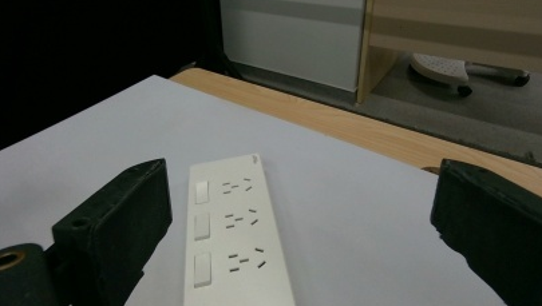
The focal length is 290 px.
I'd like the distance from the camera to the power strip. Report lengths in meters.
About 0.27 meters
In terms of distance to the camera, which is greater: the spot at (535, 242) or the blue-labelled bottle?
Not found
